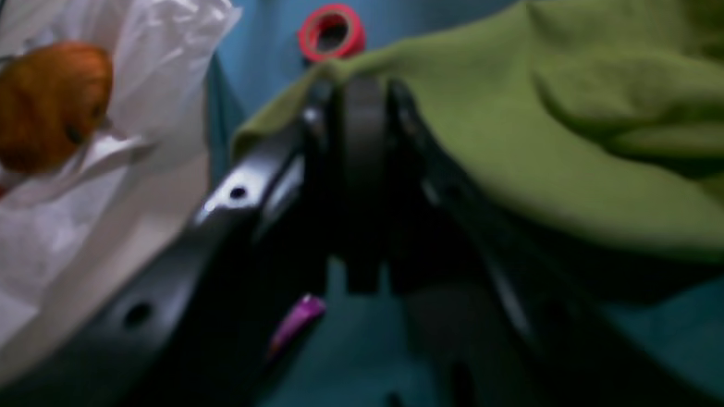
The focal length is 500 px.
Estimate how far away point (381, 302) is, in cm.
30.3
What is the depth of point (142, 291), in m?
0.066
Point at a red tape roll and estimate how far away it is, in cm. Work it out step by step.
Pixel: (334, 31)
Edge pixels: (299, 37), (363, 27)
Size in pixels = √((363 − 299)² + (37 − 27)²) = 65 px
Actual size ≈ 4.9 cm
Depth = focal length × actual size / size in pixels = 500 × 4.9 / 65 = 37.7 cm
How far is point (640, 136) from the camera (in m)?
0.270
